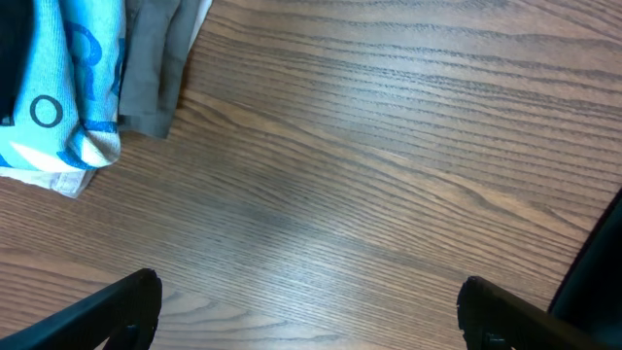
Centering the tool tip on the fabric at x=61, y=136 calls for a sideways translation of 11.3 cm to the left.
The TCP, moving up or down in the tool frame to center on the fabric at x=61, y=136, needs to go 2.6 cm up.
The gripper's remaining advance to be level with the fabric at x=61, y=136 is 6.4 cm.
